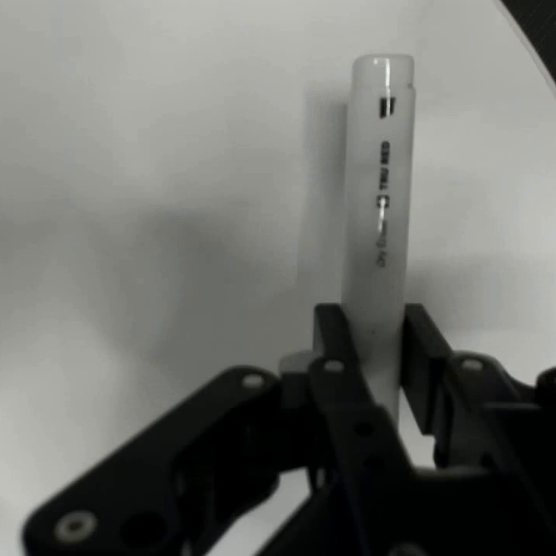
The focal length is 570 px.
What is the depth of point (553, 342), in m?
0.194
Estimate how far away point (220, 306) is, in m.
0.191
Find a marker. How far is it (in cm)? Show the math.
Location: (382, 91)
Endpoints: (346, 234), (407, 237)
Size in the image = sqrt((407 - 346)^2 + (237 - 234)^2) = 61 px
Physical size: about 1.6 cm
Depth = focal length * physical size / size in the image = 570 * 1.6 / 61 = 15.0 cm
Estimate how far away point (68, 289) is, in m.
0.188
